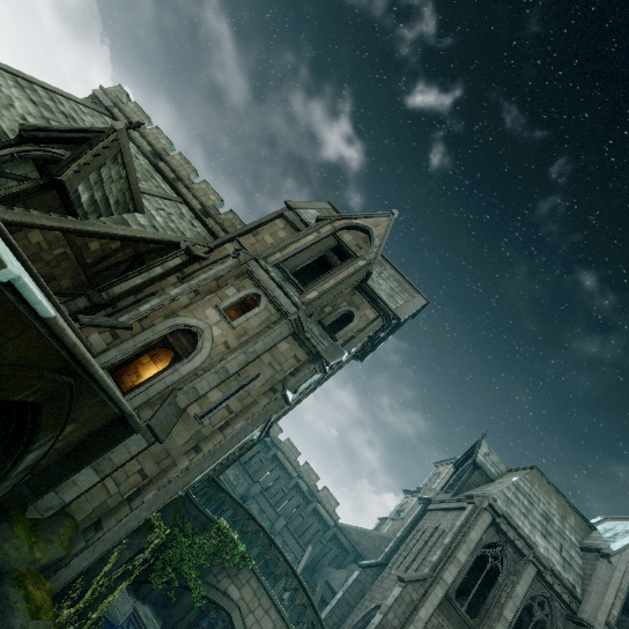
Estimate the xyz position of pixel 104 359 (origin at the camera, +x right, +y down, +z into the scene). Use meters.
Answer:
(-8.16, 1.69, 14.63)

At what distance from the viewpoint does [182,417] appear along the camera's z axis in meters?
14.8

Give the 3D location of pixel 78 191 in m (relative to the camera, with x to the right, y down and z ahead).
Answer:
(-9.23, -4.84, 14.39)

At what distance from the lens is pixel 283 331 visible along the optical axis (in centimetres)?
1667

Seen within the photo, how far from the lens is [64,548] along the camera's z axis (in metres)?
11.5

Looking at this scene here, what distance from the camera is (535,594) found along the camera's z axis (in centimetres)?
2090

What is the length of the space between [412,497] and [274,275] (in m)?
39.6

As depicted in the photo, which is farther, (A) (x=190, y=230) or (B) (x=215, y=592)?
(A) (x=190, y=230)

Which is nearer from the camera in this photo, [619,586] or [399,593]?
[399,593]

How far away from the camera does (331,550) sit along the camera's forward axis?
118ft

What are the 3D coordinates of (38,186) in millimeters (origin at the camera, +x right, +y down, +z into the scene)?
(-9945, -4642, 13313)

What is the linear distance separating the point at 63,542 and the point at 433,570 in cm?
1747

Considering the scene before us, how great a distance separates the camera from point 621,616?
22960mm

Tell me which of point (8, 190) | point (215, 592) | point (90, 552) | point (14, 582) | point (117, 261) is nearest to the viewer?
point (14, 582)

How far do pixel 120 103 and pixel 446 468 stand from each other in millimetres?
50850

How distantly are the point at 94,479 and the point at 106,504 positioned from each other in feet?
3.93

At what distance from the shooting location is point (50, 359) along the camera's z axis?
7.05m

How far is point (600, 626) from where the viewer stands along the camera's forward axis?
1954cm

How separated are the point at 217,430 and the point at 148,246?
10.0 meters

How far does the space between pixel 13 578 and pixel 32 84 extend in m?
24.5

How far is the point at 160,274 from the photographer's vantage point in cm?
1830

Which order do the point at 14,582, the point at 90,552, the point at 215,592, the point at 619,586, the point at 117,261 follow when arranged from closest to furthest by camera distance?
the point at 14,582
the point at 90,552
the point at 215,592
the point at 117,261
the point at 619,586

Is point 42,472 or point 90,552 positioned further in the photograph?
point 90,552
